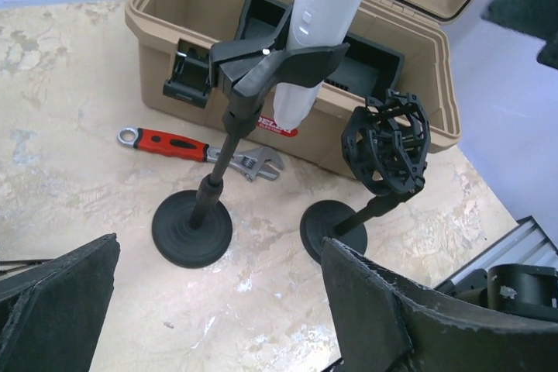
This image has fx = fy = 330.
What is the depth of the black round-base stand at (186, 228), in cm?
44.6
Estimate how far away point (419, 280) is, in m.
0.524
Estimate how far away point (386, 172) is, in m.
0.305
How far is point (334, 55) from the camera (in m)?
0.201
